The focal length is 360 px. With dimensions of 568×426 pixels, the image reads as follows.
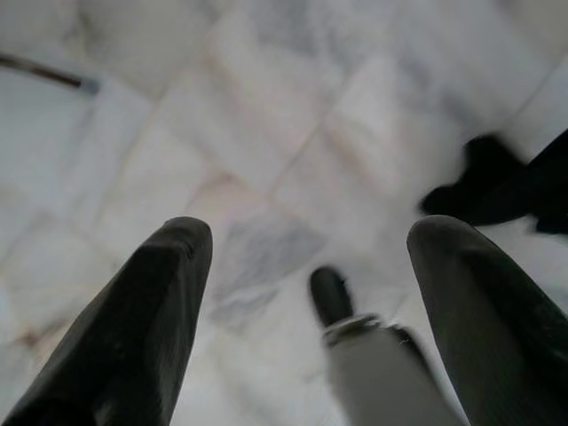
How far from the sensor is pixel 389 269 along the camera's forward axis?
63.9 cm

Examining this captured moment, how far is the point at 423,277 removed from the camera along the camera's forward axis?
0.097 metres

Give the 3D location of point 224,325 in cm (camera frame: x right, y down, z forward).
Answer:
(-11.5, 19.7, 64.0)

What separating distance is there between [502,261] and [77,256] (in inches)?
28.44

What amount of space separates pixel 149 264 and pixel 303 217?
1.886ft

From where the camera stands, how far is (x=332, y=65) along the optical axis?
25.34 inches

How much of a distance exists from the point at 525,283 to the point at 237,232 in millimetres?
591

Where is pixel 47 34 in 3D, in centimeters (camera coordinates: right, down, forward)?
(-48.9, -36.5, 72.4)

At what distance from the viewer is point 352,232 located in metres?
0.640

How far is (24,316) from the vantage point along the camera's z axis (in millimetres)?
651

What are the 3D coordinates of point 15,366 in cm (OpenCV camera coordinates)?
(-49.5, 27.4, 65.0)

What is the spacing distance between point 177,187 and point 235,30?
302 mm

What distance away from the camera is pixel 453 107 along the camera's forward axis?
64.6cm

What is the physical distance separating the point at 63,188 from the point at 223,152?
11.99 inches

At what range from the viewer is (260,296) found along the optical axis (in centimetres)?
64.0

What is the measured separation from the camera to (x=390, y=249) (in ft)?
2.096

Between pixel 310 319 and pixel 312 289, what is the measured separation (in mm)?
60

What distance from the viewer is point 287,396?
25.10 inches
